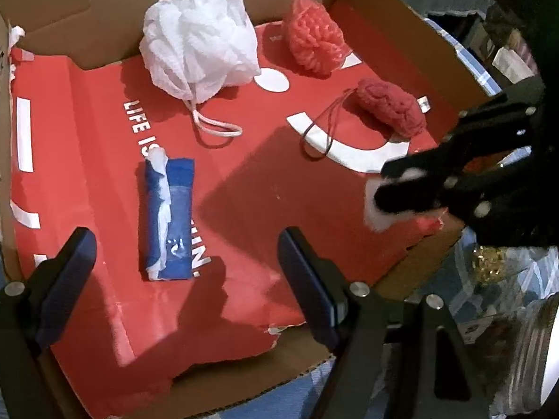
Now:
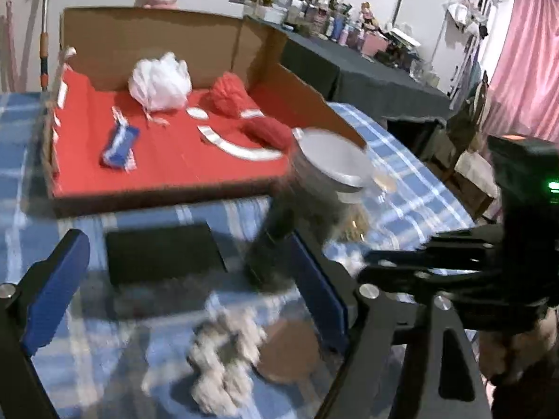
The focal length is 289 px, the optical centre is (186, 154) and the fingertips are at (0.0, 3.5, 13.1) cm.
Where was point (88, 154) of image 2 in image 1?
[111, 252]
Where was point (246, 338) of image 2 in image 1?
out of view
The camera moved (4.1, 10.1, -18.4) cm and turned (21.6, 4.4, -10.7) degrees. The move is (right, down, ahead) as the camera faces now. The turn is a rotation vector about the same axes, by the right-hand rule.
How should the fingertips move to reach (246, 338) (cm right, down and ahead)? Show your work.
In image 1: out of view, so can't triangulate
Depth ≈ 15.9 cm
Right of the camera ≈ 3.9 cm
Down from the camera ≈ 12.0 cm
Offset = (right, down, depth) - fingertips = (3.9, 12.0, 15.9) - (0.0, 3.5, 13.1) = (3.9, 8.5, 2.8) cm
Is that point where the fingertips would close? no
